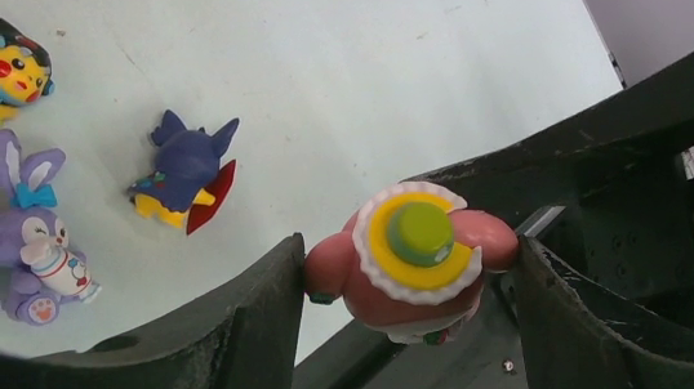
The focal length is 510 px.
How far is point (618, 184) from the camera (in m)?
0.18
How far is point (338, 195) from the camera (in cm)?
37.4
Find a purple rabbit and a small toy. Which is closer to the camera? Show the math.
Purple rabbit: at (49, 277), depth ≈ 23.4 cm
Small toy: at (187, 187), depth ≈ 28.0 cm
Depths: 23.4 < 28.0
Closer: purple rabbit
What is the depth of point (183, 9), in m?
0.33
